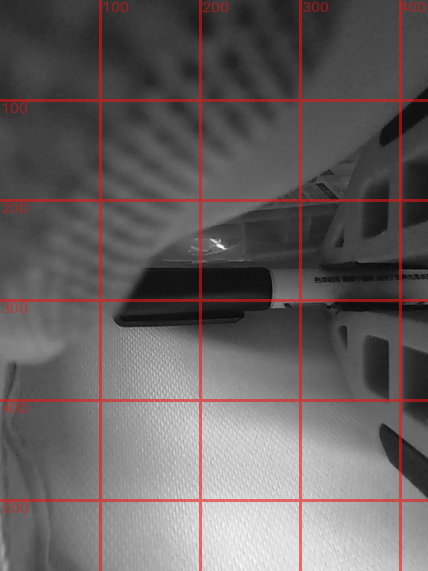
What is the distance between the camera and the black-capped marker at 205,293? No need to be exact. 3 inches
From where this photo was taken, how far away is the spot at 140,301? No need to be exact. 3 inches
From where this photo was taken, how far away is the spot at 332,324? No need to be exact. 3 inches
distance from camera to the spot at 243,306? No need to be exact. 3 inches
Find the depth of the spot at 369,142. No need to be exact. 3 inches
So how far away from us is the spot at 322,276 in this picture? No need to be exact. 3 inches
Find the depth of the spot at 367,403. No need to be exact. 3 inches
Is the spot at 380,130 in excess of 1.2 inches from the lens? Yes
